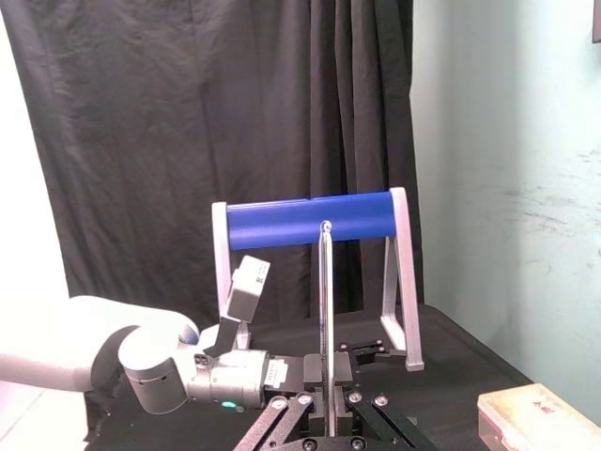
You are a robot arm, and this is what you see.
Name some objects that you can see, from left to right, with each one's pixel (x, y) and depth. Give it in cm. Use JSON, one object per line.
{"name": "black curtain", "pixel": [146, 116], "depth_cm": 127.2}
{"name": "beige plastic box", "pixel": [530, 417], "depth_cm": 38.9}

